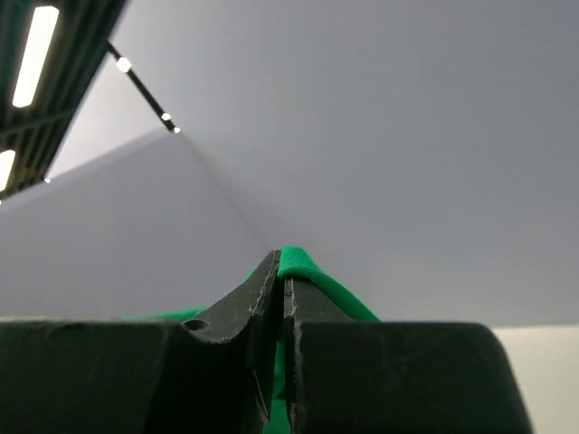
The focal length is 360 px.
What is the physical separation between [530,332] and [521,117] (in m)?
0.511

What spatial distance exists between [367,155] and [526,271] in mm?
416

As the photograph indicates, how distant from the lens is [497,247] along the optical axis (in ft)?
2.459

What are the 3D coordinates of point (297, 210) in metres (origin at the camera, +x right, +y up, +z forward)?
(0.001, 0.014, 1.000)

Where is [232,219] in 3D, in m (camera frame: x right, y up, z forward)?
(-0.210, -0.013, 1.171)

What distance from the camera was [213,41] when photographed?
820 millimetres

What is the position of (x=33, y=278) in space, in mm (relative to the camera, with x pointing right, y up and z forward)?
(-605, -147, 809)

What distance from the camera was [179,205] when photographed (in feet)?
3.516

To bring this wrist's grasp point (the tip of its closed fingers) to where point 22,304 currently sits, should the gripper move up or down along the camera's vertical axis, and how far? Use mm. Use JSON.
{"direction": "down", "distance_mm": 180}

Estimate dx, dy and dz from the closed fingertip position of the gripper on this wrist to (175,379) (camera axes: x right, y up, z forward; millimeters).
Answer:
(-7, 2, -114)

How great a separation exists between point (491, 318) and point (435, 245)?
0.771 feet

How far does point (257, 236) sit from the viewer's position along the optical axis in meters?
1.168

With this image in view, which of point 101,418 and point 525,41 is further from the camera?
point 525,41

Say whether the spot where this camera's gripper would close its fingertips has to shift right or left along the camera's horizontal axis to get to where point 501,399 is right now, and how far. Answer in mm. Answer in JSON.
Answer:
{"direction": "right", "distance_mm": 24}

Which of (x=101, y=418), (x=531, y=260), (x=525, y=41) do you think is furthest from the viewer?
(x=531, y=260)

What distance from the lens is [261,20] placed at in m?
0.727

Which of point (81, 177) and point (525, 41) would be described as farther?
point (81, 177)

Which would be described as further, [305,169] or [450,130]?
[305,169]

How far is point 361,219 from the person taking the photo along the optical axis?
0.895 metres

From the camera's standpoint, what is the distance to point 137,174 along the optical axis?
3.362 feet

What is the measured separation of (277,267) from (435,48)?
0.609m

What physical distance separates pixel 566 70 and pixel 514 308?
52.2 cm

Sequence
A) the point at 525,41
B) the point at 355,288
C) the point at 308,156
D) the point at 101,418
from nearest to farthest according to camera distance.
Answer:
the point at 101,418
the point at 525,41
the point at 308,156
the point at 355,288

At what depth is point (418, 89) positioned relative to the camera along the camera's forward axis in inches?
25.61

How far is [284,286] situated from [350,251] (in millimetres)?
889

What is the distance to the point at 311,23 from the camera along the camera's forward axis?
67.1 cm

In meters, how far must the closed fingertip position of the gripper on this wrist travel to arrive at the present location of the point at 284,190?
0.837
